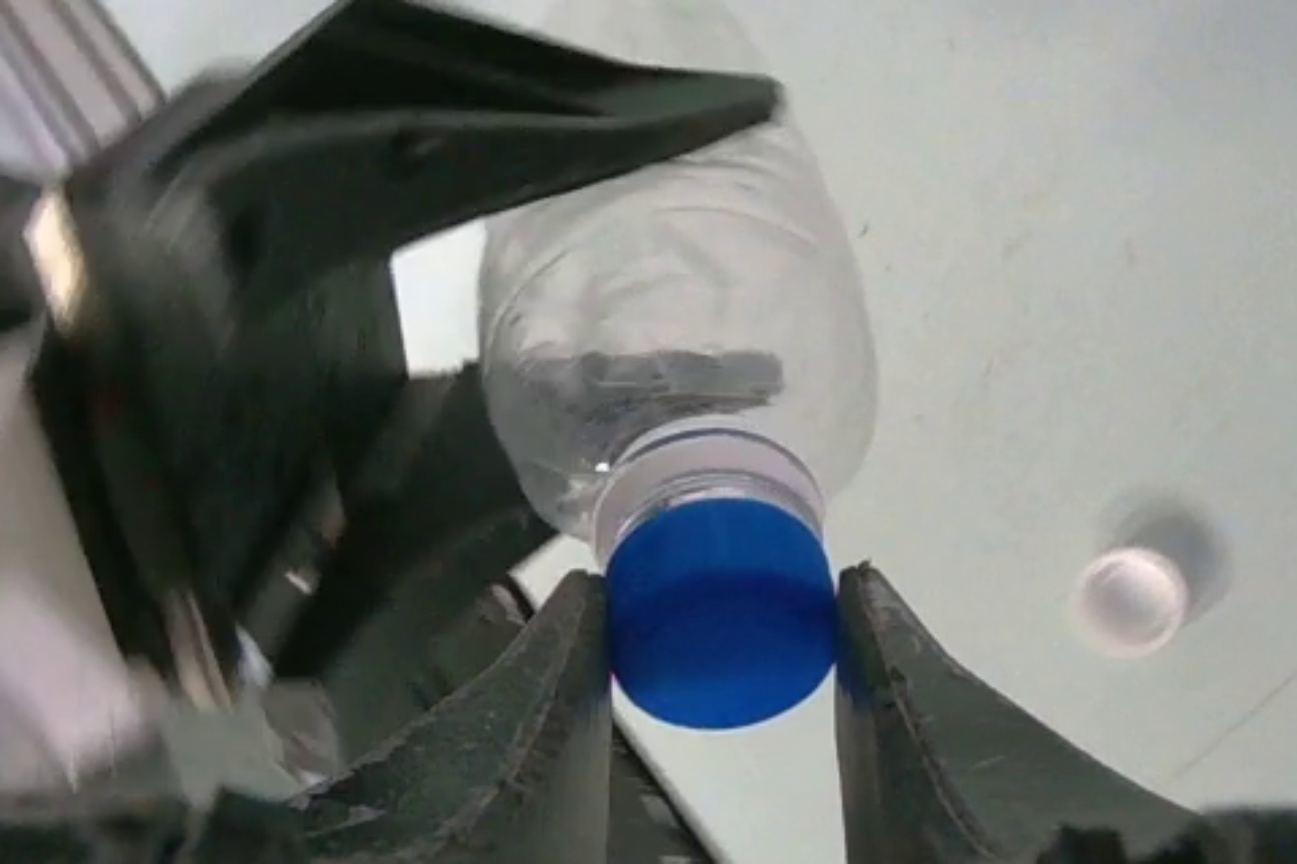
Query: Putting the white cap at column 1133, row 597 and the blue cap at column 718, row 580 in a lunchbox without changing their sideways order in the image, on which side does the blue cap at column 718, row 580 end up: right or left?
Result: Left
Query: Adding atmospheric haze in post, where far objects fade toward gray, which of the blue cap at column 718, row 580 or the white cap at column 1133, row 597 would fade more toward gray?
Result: The white cap
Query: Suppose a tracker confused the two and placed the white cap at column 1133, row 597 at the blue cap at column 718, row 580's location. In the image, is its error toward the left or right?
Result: Left
